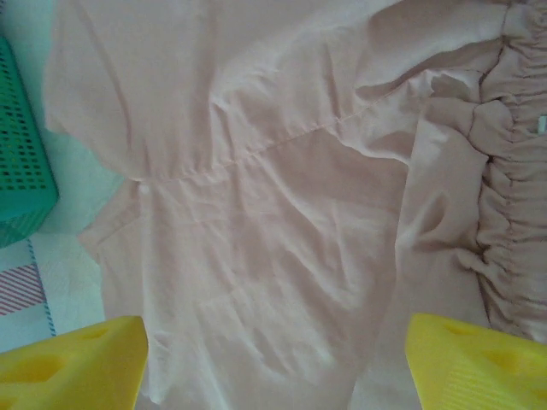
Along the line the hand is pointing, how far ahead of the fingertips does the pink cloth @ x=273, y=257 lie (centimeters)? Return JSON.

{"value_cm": 13.3}

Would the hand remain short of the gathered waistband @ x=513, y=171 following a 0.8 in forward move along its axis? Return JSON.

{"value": true}

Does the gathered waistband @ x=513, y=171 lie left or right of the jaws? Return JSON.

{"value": "right"}

